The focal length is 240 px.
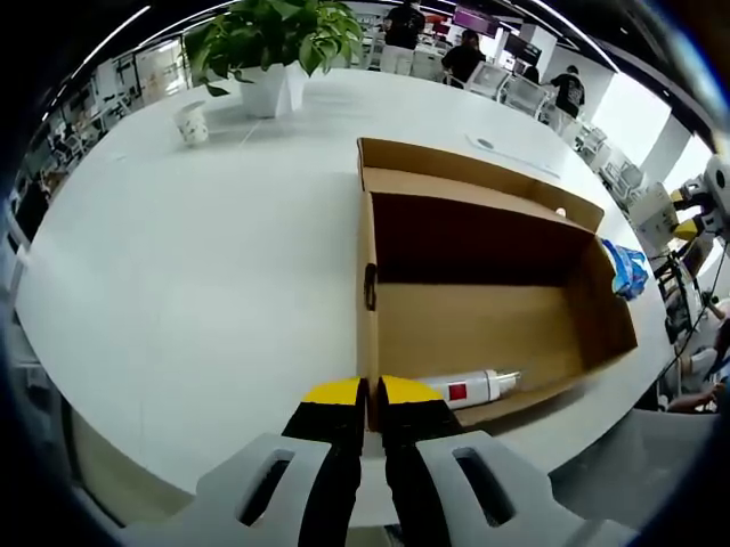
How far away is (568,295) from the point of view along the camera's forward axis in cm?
25.1

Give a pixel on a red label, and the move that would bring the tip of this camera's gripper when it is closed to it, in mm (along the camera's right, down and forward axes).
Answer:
(459,391), offset (68, 41, 35)

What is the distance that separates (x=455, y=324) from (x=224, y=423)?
22.9 centimetres

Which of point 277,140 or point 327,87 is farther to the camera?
point 327,87

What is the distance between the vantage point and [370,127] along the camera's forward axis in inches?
16.01

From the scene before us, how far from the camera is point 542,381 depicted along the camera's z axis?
0.627 ft

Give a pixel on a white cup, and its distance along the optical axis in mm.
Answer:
(192, 122), 292 mm

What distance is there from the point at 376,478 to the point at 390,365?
0.102m

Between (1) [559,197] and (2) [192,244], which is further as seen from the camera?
(1) [559,197]

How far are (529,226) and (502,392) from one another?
0.505 feet

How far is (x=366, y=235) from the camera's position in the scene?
5.89 inches

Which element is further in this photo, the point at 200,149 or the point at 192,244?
the point at 200,149

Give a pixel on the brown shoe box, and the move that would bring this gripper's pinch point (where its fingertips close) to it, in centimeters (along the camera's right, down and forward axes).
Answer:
(478, 325), offset (10.6, 0.3, 9.3)

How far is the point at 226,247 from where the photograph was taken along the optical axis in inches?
9.08

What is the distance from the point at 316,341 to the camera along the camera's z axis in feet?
0.642

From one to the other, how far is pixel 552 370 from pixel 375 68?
3.128 metres

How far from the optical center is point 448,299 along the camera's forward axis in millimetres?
228

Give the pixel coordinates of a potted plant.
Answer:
[273, 46]

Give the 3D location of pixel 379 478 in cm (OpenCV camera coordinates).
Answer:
(0.5, 16.7, 14.1)

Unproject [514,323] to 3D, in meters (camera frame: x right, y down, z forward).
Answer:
(0.152, 0.056, 0.224)

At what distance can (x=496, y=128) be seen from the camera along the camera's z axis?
54.4cm

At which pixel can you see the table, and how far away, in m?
(184, 298), 0.193 m
